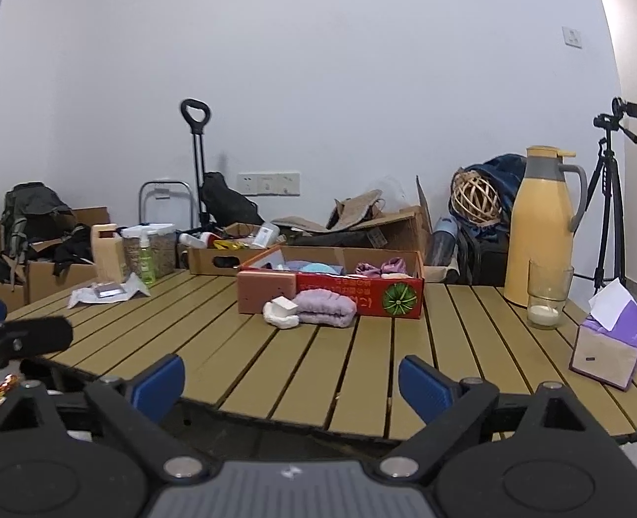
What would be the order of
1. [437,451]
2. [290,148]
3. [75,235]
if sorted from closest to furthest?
[437,451] → [75,235] → [290,148]

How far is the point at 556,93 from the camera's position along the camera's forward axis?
109.6 cm

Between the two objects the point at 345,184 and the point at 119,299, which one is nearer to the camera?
the point at 119,299

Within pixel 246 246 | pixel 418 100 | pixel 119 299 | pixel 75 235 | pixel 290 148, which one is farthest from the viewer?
pixel 290 148

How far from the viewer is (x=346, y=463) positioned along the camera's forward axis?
56mm

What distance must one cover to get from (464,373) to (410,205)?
36.28 inches

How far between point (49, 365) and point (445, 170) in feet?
4.234

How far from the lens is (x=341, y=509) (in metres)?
0.044

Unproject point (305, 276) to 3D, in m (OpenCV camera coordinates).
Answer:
(-0.022, 0.028, 0.610)

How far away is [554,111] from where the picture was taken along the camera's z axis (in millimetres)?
1115

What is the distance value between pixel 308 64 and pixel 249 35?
11.49 inches

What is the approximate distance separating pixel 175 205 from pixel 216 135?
0.353 m

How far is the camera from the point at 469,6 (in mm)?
1088

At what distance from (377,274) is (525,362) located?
0.369 metres

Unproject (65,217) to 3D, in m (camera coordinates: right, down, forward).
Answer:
(-1.201, -0.211, 1.455)

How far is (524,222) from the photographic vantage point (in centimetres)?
60.9

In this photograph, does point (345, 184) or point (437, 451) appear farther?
point (345, 184)

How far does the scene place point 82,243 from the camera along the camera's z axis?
1.088 m

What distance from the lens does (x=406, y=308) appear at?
58.7 centimetres

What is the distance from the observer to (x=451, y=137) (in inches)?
48.39

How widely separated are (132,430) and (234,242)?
820 millimetres

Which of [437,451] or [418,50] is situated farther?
[418,50]

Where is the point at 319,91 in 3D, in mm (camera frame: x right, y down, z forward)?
(10, -630, 1285)
